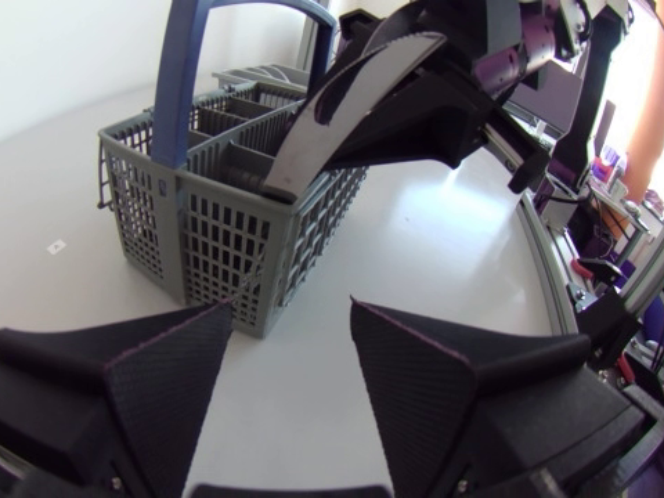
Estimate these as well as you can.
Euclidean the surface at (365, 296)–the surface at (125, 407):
24.7 centimeters
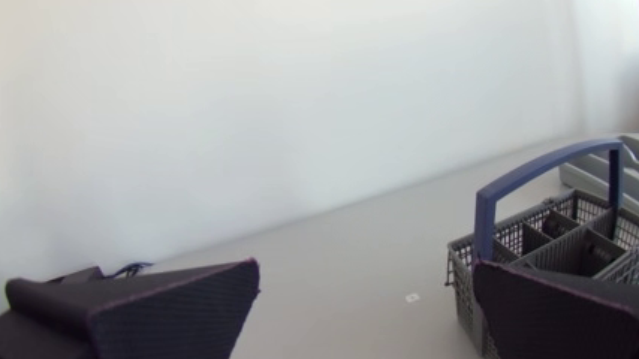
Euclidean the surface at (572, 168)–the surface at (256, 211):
70.3 centimeters
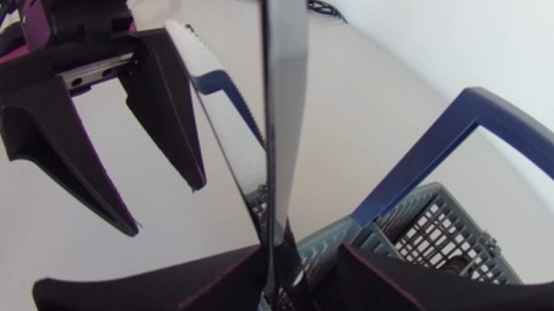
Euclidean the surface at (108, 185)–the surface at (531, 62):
65.1 centimeters
